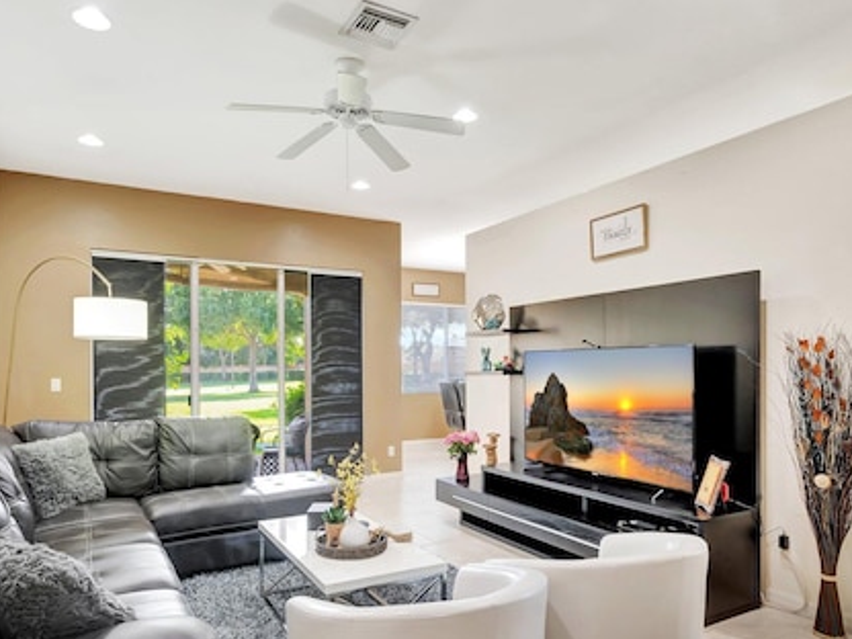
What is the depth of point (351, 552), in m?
2.621
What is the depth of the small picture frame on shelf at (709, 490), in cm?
305.9
